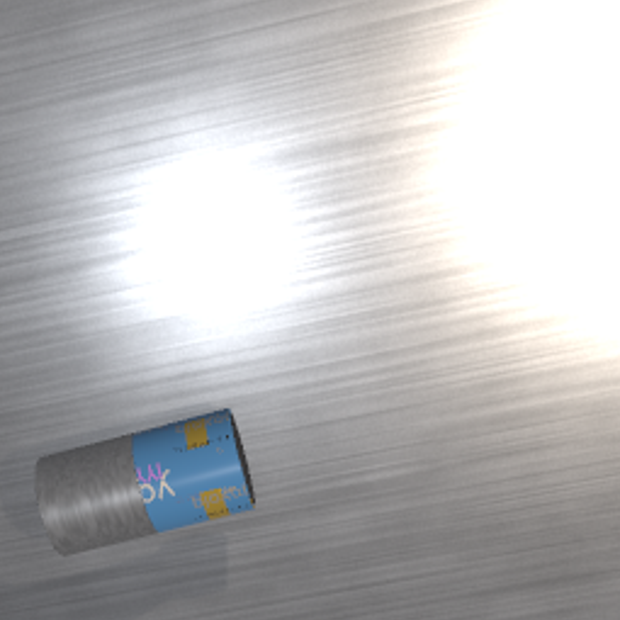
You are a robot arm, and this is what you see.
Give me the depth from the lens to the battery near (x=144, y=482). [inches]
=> Measured from the camera, the battery near (x=144, y=482) is 8.0 inches away.
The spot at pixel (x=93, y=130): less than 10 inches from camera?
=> Yes.
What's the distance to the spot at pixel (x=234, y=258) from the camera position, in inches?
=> The camera is separated from the spot at pixel (x=234, y=258) by 8.8 inches.
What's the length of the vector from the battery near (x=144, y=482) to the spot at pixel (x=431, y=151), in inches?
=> The distance from the battery near (x=144, y=482) to the spot at pixel (x=431, y=151) is 4.1 inches.
